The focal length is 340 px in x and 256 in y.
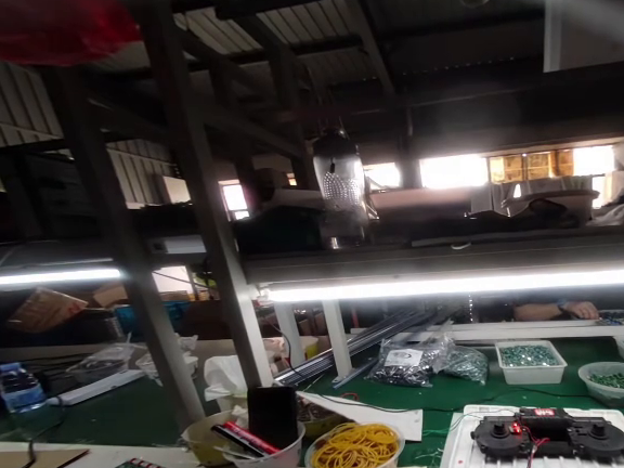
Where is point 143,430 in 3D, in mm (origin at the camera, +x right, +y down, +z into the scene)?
(-354, 558, 784)

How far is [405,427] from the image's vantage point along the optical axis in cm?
51.7

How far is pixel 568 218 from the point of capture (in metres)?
0.422

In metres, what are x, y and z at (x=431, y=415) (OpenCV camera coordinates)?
(0.210, 0.458, 0.553)

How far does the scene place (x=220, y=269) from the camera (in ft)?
1.942

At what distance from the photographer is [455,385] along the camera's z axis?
2.206 ft

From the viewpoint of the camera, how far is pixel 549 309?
3.270 feet

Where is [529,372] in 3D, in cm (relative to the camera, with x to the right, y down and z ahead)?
(45.8, 39.2, 59.0)

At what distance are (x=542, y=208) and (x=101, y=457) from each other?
924 mm

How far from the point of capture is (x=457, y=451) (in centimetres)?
40.6

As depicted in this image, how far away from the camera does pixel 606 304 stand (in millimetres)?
902

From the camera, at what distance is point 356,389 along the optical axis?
76.2cm

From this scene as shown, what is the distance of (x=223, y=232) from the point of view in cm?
58.8
